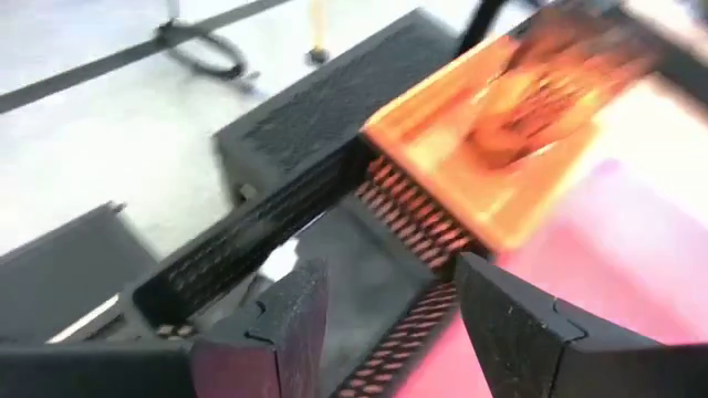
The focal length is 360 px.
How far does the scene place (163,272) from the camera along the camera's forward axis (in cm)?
15.7

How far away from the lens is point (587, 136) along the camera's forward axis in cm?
25.4

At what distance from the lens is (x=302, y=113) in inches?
24.64

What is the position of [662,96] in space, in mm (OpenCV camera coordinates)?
(335, -117, 389)

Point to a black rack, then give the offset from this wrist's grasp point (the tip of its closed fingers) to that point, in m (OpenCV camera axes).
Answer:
[321, 231], offset (-0.033, 0.000, 0.124)

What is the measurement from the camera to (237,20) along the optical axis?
1.497 m

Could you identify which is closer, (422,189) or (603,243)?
(422,189)

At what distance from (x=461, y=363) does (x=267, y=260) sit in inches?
5.26

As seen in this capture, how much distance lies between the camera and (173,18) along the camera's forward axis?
1.425 metres

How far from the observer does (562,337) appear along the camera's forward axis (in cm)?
5.9

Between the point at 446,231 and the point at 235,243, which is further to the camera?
the point at 446,231

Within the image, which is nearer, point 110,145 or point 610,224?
point 610,224

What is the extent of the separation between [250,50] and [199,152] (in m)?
0.521

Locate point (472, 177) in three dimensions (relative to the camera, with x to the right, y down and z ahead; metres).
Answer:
(0.091, -0.020, 0.281)

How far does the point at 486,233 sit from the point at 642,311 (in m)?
0.164

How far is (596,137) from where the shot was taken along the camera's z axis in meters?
0.250

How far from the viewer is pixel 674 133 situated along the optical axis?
363 mm

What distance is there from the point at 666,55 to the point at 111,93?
146.1cm
